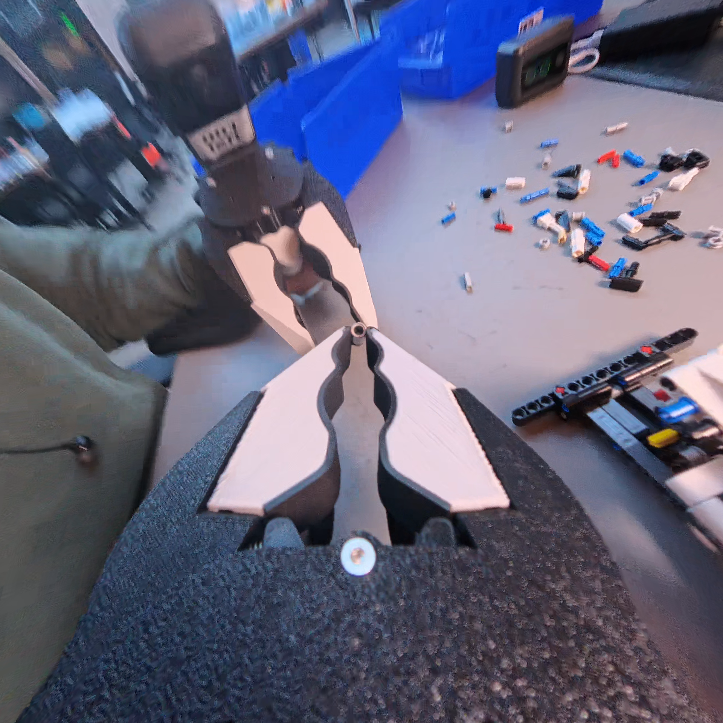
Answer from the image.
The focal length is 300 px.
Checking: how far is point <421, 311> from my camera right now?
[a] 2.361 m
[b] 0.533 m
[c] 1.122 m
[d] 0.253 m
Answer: d
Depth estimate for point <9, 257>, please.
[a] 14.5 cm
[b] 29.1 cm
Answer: b
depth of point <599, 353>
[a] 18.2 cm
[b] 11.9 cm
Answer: a
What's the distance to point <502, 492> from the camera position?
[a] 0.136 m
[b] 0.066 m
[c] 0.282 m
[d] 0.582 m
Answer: b
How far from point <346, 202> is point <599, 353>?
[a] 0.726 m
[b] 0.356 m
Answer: b
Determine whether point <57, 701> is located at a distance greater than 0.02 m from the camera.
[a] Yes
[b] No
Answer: a
